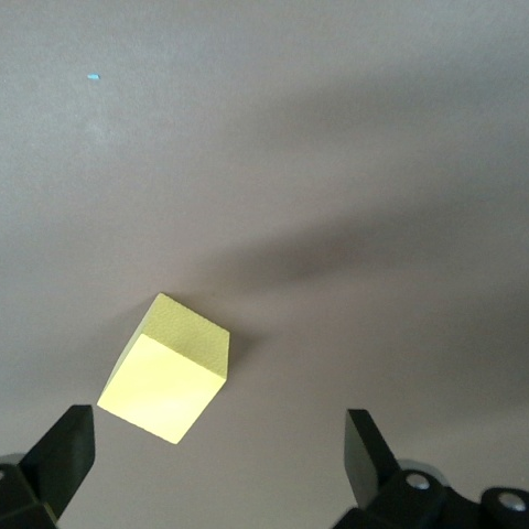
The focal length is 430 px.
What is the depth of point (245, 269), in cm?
30.3
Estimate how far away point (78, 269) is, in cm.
30.2
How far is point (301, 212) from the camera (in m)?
0.29
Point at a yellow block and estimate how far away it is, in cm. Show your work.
Location: (169, 374)
Opposite edges: (139, 425), (201, 317)
Span in pixels = sqrt((201 - 139)^2 + (425 - 317)^2) = 125 px
Physical span ≈ 8.2 cm
Distance from the camera = focal length * physical span / span in pixels = 430 * 8.2 / 125 = 28.2 cm
